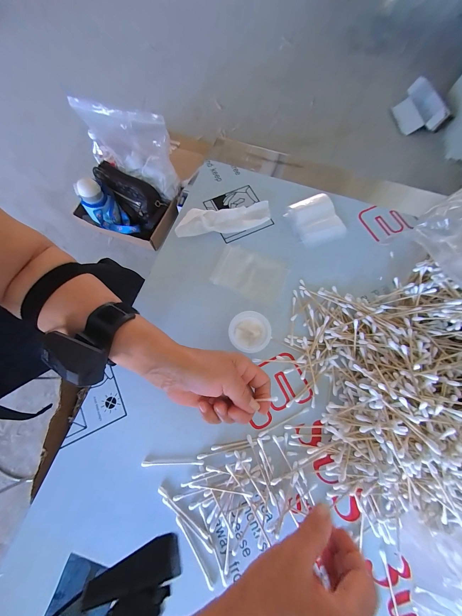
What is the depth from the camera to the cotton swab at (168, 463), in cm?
26.8
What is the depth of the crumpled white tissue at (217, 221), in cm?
36.1
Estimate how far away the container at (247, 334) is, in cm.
30.5
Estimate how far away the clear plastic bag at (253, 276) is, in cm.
34.3
